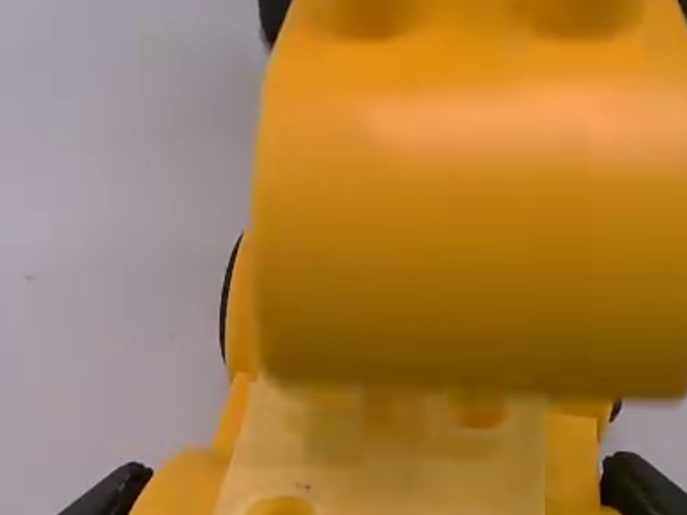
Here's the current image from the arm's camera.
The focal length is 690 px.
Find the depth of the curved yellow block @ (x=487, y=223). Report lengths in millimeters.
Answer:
51 millimeters.
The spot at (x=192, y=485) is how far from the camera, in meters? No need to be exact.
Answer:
0.08 meters or so.
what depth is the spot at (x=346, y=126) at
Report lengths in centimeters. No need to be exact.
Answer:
About 5 centimeters from the camera.
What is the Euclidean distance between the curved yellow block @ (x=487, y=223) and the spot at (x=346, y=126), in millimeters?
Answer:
13 millimeters or so.
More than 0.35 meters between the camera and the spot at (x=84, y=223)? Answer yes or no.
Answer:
no
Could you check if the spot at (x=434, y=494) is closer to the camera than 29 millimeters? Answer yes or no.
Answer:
no
